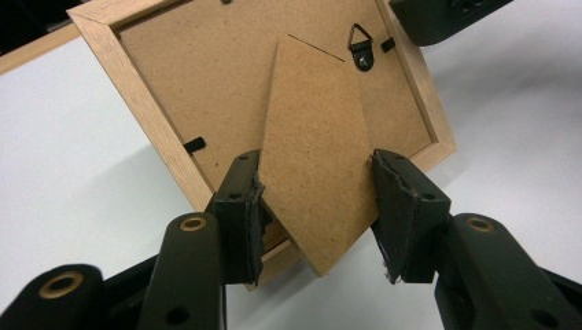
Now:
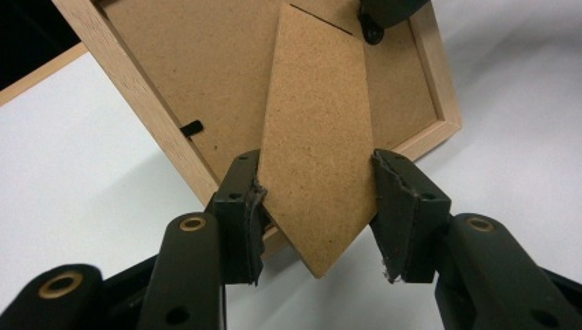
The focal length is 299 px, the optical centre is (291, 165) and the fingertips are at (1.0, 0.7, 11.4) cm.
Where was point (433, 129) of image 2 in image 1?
[428, 151]
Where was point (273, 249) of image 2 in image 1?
[271, 273]
